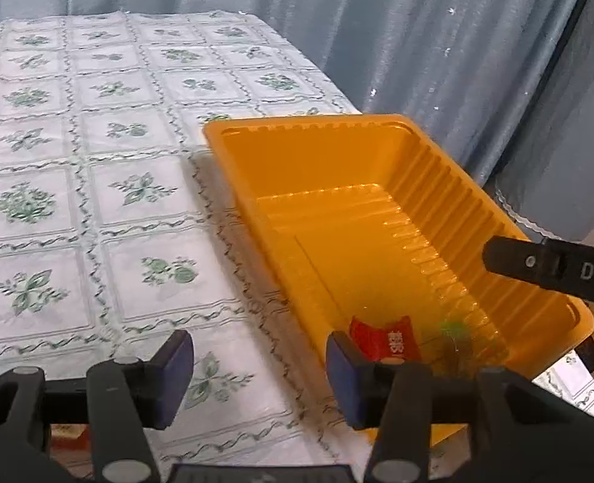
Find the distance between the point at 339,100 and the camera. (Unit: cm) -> Approximately 54.9 cm.
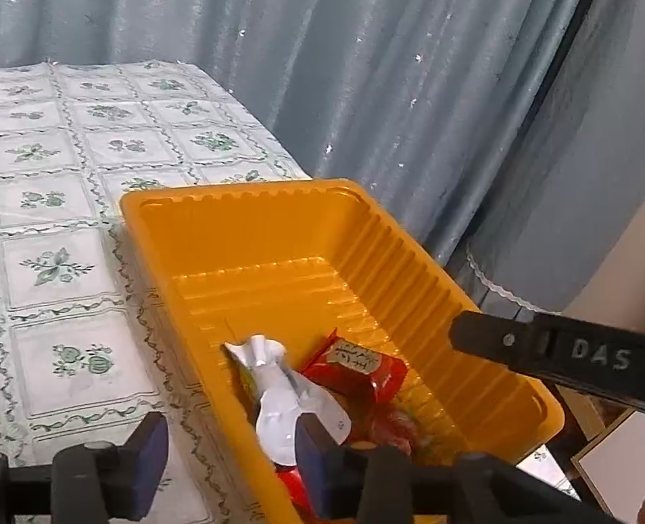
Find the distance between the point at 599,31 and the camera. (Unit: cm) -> Approximately 97.1 cm.
